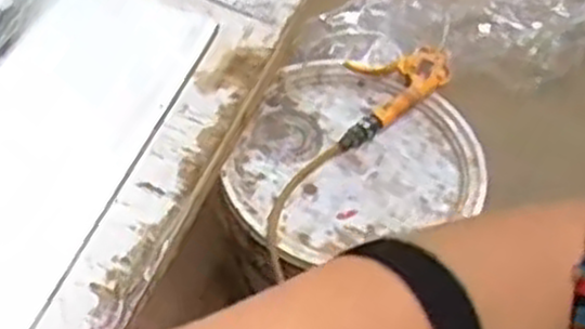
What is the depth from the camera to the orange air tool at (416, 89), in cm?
101.3
